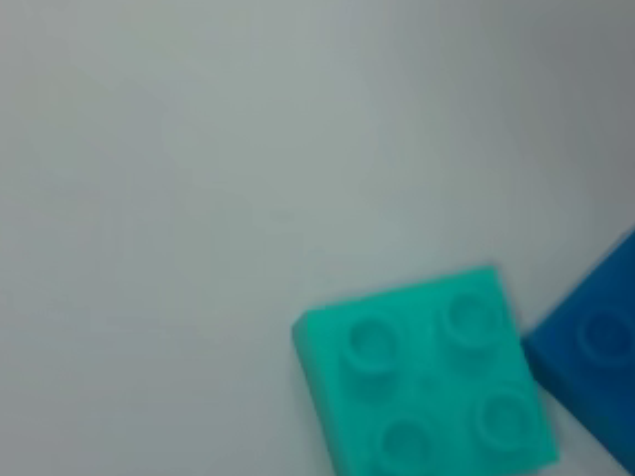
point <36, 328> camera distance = 19.5 centimetres
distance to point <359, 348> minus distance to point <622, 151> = -2.9 centimetres
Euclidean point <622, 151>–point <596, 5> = 2.7 centimetres
